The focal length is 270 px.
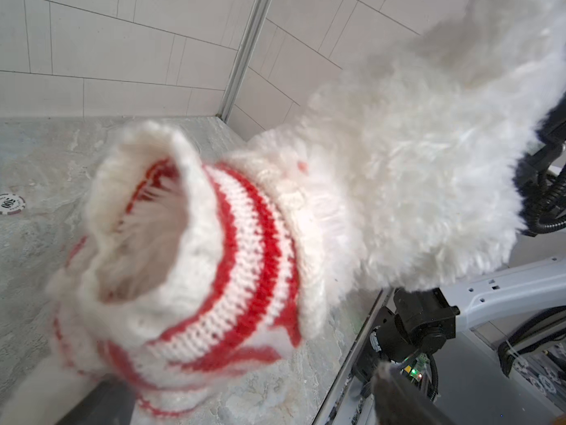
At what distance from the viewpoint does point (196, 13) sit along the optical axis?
685mm

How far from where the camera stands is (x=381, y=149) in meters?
0.11

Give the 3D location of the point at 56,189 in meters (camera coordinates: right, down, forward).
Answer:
(-0.380, -0.036, 0.418)

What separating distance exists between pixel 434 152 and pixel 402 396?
0.267ft

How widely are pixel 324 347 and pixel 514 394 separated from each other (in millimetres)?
475

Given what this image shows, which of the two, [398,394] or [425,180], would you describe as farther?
[425,180]

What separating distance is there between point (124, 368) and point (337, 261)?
0.08 meters

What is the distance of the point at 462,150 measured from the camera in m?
0.11

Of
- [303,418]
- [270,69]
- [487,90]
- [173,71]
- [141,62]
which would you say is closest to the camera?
[487,90]

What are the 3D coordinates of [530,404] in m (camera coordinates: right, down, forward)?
(0.524, 0.383, 0.634)

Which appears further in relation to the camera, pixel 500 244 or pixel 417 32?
pixel 417 32

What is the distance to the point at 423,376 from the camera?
0.53 m

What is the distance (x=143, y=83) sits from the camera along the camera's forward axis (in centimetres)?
68.2

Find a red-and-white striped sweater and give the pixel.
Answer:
(214,258)

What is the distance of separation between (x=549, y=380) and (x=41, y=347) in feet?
3.49

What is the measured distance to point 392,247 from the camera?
0.390 feet

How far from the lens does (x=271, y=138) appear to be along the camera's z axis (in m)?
0.12

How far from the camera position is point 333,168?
116 millimetres
